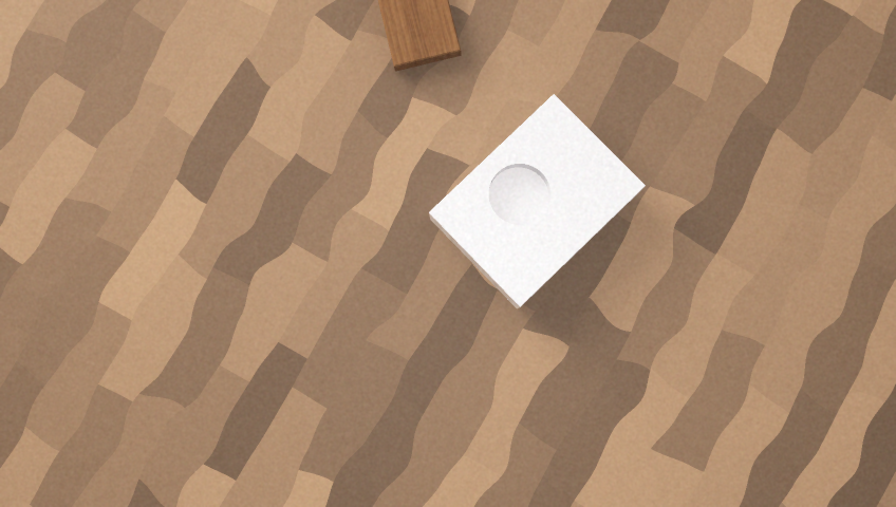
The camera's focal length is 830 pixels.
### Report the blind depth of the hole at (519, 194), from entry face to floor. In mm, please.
13

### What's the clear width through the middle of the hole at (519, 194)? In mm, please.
42

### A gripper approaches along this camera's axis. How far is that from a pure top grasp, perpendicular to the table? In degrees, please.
6

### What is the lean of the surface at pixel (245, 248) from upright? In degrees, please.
90

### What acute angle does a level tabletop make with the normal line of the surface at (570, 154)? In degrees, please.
90

